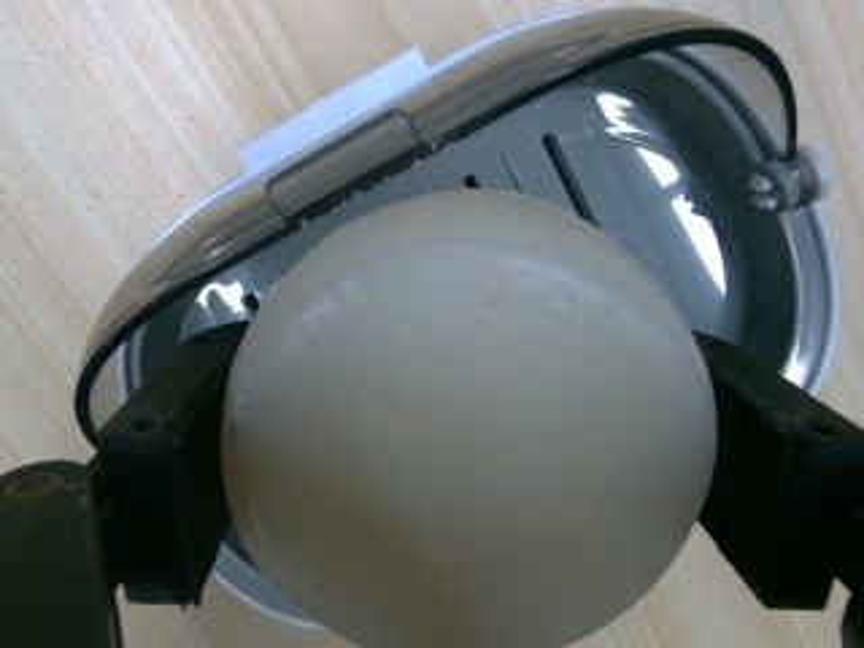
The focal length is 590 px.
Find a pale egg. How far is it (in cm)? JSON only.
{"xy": [471, 411], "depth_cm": 7.0}
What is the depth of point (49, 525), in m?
0.06
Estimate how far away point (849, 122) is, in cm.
13.7
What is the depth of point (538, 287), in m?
0.07
